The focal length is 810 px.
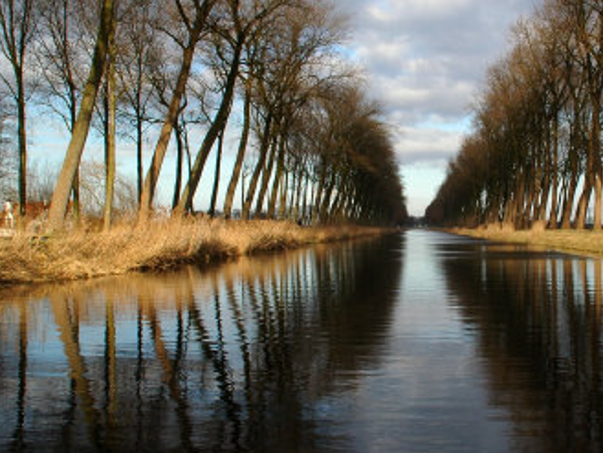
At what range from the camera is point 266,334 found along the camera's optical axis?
885 centimetres

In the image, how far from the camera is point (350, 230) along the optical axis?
7296 cm

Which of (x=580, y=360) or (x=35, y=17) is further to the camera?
(x=35, y=17)

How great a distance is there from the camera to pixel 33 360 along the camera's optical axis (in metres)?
7.23

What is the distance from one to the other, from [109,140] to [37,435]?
25.7 metres

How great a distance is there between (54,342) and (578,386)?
5161 millimetres

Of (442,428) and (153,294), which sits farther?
(153,294)

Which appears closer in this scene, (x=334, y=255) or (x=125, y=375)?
(x=125, y=375)

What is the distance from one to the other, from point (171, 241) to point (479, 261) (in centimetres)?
955

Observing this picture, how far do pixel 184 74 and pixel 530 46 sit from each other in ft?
88.9

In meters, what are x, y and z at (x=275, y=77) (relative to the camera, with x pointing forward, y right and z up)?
(40.61, -1.22, 7.37)

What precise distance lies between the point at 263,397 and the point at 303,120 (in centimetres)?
4811

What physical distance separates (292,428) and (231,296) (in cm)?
917

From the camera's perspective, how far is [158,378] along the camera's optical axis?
6.27m

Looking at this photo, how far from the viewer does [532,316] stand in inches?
400

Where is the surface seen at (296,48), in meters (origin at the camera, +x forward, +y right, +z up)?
(41.02, -0.23, 8.95)

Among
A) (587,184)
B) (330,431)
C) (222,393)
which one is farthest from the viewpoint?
(587,184)

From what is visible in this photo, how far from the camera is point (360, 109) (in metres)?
65.5

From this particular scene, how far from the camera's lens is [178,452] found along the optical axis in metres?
4.25

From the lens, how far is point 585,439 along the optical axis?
4211 millimetres

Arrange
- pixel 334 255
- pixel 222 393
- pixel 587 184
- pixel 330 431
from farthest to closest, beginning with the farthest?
1. pixel 587 184
2. pixel 334 255
3. pixel 222 393
4. pixel 330 431

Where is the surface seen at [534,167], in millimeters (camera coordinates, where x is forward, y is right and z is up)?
(59076, 17443, 4408)

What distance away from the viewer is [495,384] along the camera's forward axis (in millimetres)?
5808
